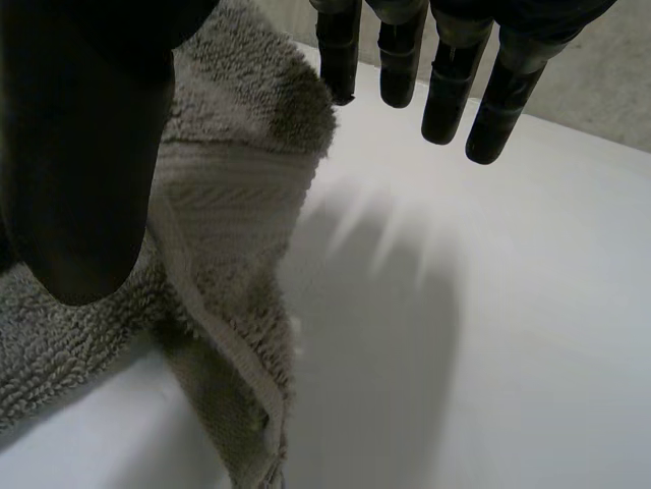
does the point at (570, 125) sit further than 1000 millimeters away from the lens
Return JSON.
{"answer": false}

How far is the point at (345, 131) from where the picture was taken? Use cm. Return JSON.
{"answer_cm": 41.6}

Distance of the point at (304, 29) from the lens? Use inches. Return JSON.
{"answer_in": 26.2}

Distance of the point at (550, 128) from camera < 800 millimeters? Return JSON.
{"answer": true}

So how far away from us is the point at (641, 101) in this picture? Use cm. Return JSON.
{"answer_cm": 56.3}

